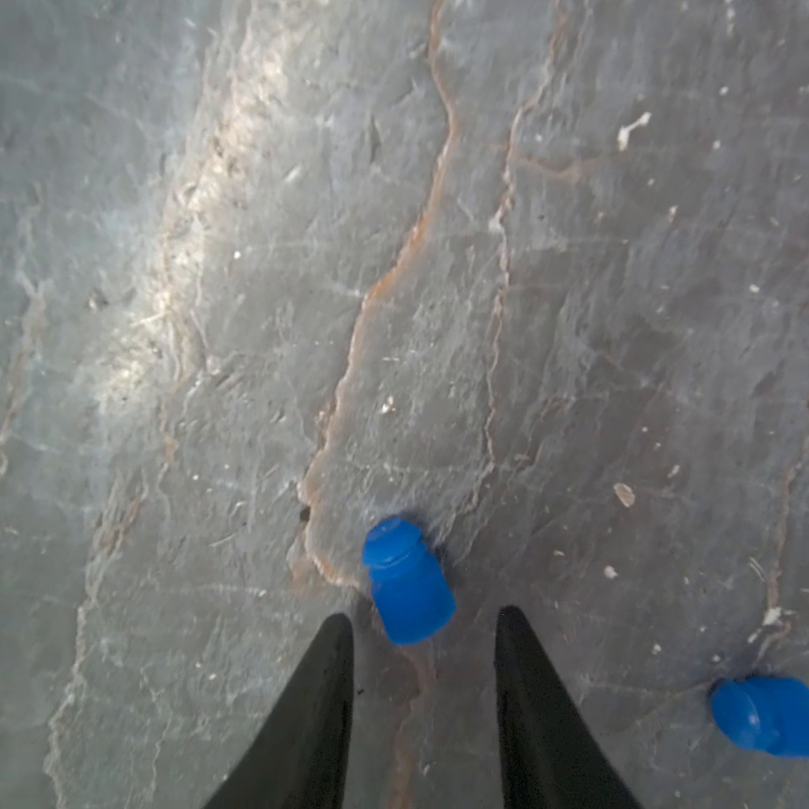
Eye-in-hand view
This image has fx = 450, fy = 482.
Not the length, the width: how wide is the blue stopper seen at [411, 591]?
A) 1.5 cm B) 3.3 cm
A
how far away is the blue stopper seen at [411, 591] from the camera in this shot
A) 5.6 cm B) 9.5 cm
B
